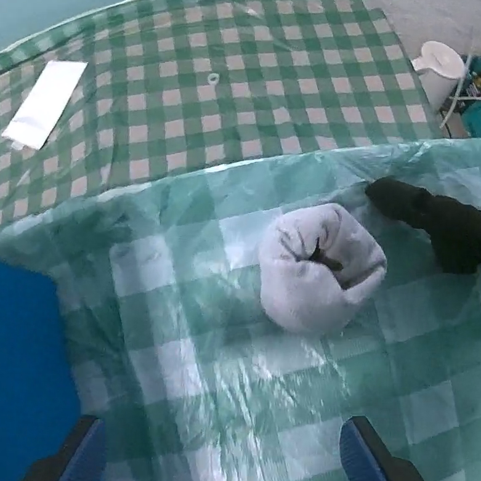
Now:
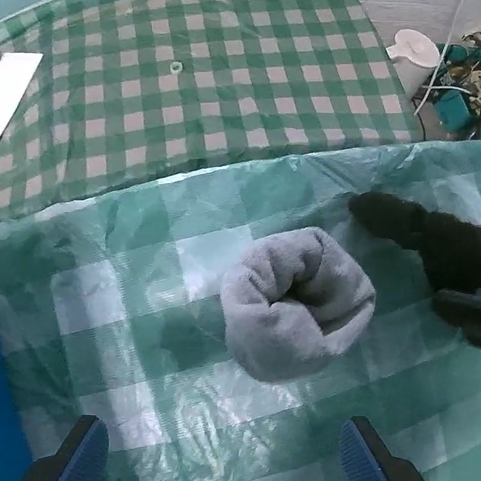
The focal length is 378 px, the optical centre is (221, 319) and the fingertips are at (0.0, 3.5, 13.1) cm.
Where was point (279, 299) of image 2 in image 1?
[305, 258]
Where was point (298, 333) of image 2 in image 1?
[320, 284]
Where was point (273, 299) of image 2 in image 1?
[299, 257]
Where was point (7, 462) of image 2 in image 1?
[58, 412]
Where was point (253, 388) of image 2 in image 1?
[283, 345]
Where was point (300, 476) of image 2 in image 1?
[324, 430]
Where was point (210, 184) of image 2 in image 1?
[248, 173]
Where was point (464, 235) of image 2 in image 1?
[465, 215]
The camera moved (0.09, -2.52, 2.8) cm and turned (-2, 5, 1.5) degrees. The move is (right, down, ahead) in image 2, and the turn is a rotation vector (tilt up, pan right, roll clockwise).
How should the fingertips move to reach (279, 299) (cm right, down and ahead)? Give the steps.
Same point in image 1: (305, 258)
Lens distortion: small
Corrected for the turn = (305, 258) rotated by (2, -5, -1.5) degrees = (270, 244)
Parallax in y = 244 - 299 = -55 px
Pixels from centre = 244 - 319 = -75 px
Depth = (focal length * move down - pixels from centre * move ahead) / parallax = (378 * (-2.52) - (-75) * 2.8) / (-55) = (-952.56 - (-210)) / (-55) = -742.56 / (-55) = 13.5 cm
Right of the camera = (x - centre x) * depth / focal length = (279 - 221) * 13.5 / 378 = 2.1 cm
Down from the camera = (y - centre y) * depth / focal length = (299 - 319) * 13.5 / 378 = -0.7 cm
Offset = (right, down, depth) - fingertips = (2.1, -0.7, 13.5) - (0.0, 3.5, 13.1) = (2.1, -4.2, 0.4) cm
If I closed now, would that point be between the fingertips? no
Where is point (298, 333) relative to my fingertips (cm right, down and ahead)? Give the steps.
Same point in image 1: (320, 284)
Lens distortion: small
Corrected for the turn = (320, 284) rotated by (2, -5, -1.5) degrees = (285, 269)
Parallax in y = 269 - 333 = -64 px
Pixels from centre = 269 - 319 = -50 px
Depth = (focal length * move down - pixels from centre * move ahead) / parallax = (378 * (-2.52) - (-50) * 2.8) / (-64) = (-952.56 - (-140)) / (-64) = -812.56 / (-64) = 12.7 cm
Right of the camera = (x - centre x) * depth / focal length = (298 - 221) * 12.7 / 378 = 2.6 cm
Down from the camera = (y - centre y) * depth / focal length = (333 - 319) * 12.7 / 378 = 0.5 cm
Offset = (right, down, depth) - fingertips = (2.6, 0.5, 12.7) - (0.0, 3.5, 13.1) = (2.6, -3.0, -0.4) cm
If I closed now, would that point be between the fingertips? no
